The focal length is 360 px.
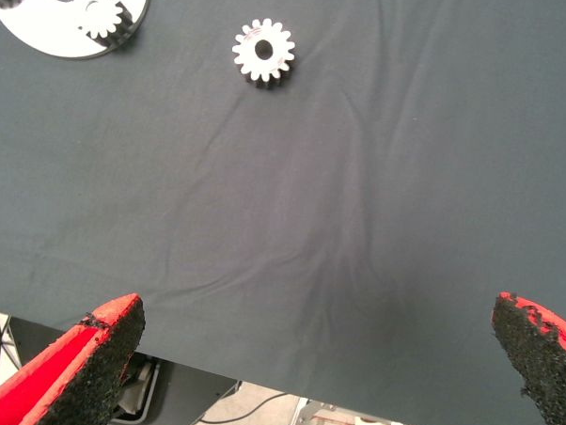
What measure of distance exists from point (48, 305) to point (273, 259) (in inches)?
8.86

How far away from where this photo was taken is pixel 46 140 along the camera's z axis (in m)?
0.337

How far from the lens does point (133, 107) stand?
33.5cm

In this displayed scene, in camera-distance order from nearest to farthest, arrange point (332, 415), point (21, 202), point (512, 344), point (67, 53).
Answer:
1. point (512, 344)
2. point (67, 53)
3. point (21, 202)
4. point (332, 415)

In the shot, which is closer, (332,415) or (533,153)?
(533,153)

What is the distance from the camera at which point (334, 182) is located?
0.350m

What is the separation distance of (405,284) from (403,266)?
1.9cm

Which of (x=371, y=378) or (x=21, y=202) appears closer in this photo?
(x=21, y=202)

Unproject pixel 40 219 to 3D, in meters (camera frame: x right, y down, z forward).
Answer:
(-0.231, 0.007, 0.346)

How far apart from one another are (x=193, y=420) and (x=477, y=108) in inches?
39.25

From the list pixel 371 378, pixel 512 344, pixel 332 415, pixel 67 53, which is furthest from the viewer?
pixel 332 415

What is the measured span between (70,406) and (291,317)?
31.3 cm

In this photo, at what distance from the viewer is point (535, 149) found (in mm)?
350

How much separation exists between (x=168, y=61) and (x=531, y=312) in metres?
0.338

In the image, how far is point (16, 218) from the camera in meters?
0.346

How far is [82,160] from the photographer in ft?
1.117

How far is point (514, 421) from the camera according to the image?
390mm

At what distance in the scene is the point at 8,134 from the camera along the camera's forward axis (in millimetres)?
336

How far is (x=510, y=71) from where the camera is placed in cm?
33.9

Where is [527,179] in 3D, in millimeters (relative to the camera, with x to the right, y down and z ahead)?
(246, -33, 354)

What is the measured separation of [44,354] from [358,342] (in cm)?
34.6

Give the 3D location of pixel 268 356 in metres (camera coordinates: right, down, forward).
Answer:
(-0.015, 0.149, 0.374)

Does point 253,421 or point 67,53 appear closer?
point 67,53
